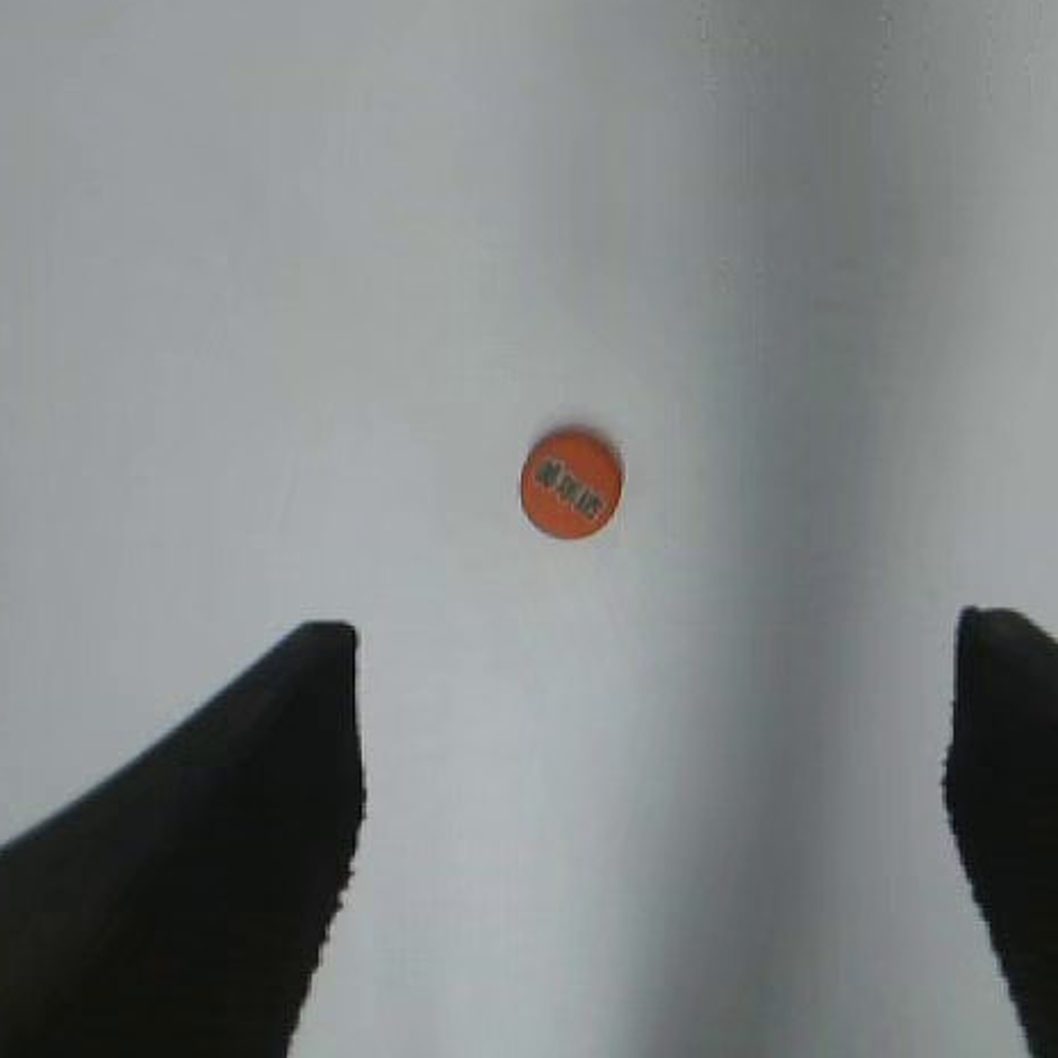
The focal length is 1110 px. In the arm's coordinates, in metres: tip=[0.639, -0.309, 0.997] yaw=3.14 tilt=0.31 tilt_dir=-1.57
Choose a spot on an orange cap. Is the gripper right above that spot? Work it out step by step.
Orange cap: at (569, 472)
Where the gripper would land: (645, 471)
Error right in the picture ≈ -0.022 m
Error up in the picture ≈ 0.001 m
Picture right, in the arm's axes = (cos(yaw), sin(yaw)) = (cos(3.14), sin(3.14)) = (-1.000, 0.002)
Picture up, in the arm's axes = (-sin(yaw), cos(yaw)) = (-0.002, -1.000)
Move = error right × picture right + error up × picture up = -0.022 × (-1.000, 0.002) + 0.001 × (-0.002, -1.000) = (0.022, -0.001) m
Target = tip + move = (0.639, -0.309) + (0.022, -0.001) = (0.661, -0.310) m
Length of the move = √(0.022² + (-0.001)²) = 0.022 m
Lined up (within 0.02 m)? 0.022 ≥ 0.02, so no
